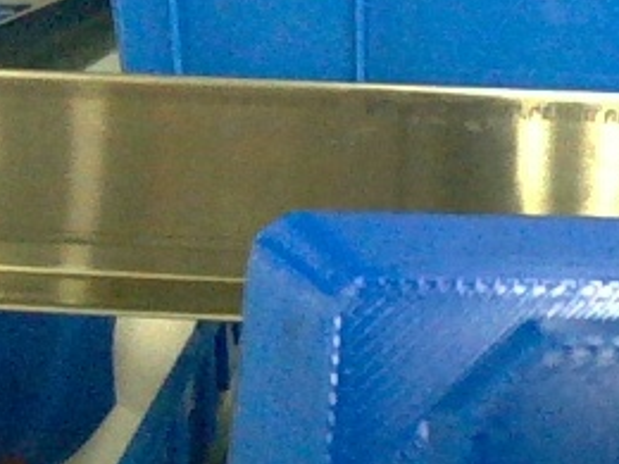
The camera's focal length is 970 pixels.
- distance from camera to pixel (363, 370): 2.8 inches
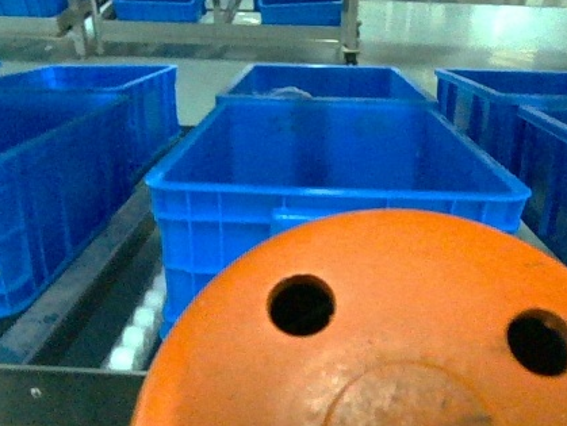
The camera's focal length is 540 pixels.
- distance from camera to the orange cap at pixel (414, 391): 2.8 inches
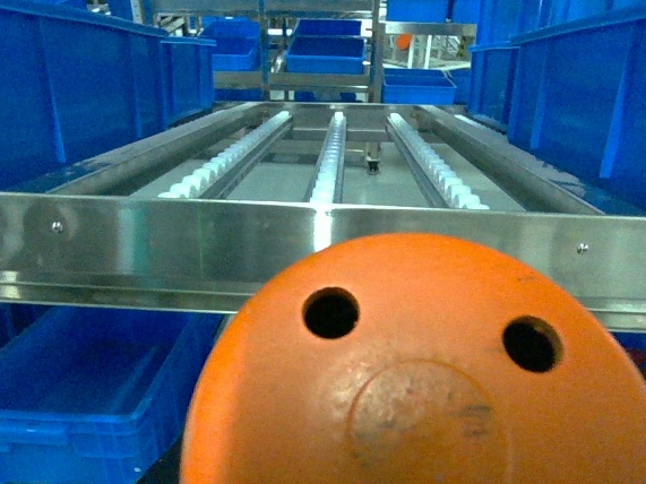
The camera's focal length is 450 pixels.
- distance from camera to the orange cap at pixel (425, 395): 2.5 inches
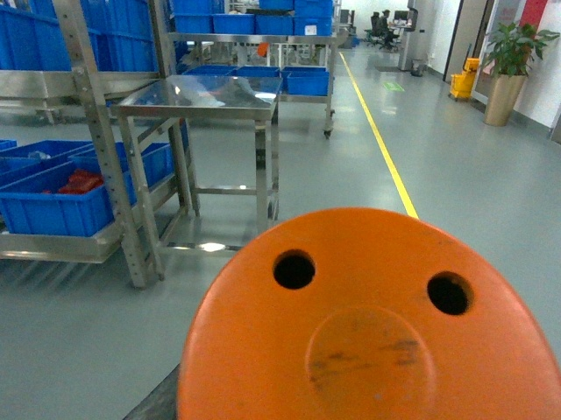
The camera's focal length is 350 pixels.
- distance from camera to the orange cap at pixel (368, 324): 2.8 inches
